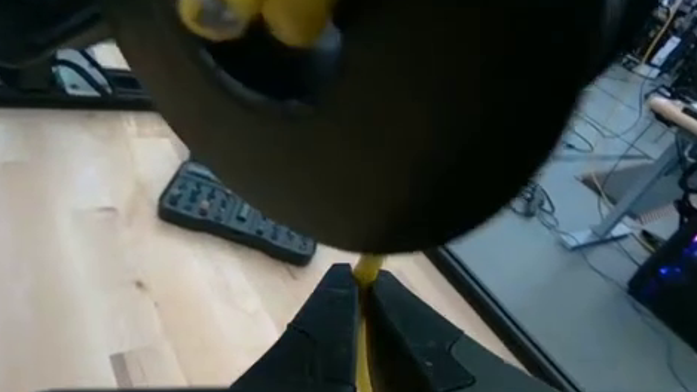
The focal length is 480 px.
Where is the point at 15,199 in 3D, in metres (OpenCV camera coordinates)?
(-0.289, 0.003, 0.397)

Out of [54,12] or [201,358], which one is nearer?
[54,12]

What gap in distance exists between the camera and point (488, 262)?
206.5 centimetres

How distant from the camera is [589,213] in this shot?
2.849 metres

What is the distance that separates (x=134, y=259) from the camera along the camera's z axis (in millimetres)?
398

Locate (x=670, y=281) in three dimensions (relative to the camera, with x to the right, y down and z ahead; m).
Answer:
(1.413, 0.377, 2.194)

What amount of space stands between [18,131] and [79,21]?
45.4cm

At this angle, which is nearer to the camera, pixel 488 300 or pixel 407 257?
pixel 488 300

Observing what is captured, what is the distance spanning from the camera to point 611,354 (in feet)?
6.168

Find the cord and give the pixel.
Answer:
[361,336]

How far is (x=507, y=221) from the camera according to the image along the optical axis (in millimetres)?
2401

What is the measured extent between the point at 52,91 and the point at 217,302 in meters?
0.316

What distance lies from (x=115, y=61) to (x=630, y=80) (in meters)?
5.698

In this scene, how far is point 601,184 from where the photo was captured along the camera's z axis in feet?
10.483

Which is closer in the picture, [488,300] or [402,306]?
[402,306]

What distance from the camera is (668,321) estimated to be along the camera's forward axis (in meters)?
2.205

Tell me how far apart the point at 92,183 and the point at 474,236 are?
1915 mm

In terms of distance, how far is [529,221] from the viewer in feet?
8.164
